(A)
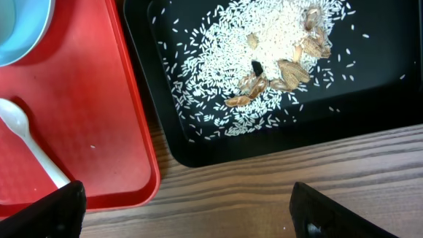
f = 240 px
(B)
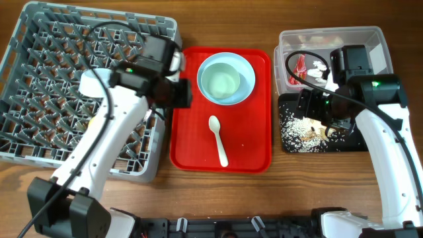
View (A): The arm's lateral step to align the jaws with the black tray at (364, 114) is 7 inches to the right.
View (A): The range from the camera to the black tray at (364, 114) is 10 inches.
